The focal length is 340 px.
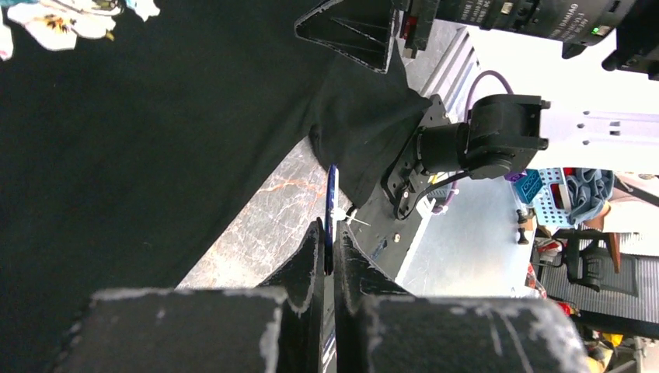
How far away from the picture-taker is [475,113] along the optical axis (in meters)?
0.39

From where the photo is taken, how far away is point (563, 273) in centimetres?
373.4

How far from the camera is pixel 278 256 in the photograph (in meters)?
0.29

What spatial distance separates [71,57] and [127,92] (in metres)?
0.03

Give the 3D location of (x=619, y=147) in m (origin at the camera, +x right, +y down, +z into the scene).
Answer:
(0.282, -0.040, 0.329)

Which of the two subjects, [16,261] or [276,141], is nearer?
[16,261]

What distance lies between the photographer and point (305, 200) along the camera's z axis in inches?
12.54

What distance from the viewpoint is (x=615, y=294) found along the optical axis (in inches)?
133.71

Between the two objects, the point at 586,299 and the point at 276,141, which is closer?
the point at 276,141

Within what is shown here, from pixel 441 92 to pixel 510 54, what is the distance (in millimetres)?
204

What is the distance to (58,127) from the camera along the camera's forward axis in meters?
0.18

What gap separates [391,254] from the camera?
0.41m

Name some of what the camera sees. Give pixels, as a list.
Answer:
- brooch (330, 203)

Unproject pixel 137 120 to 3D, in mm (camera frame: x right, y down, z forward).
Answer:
(-127, -43, 215)

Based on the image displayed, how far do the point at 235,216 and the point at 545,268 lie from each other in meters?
4.47

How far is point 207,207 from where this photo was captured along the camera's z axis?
0.809 feet

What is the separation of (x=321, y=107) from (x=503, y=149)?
0.20m

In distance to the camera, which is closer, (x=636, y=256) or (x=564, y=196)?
(x=564, y=196)
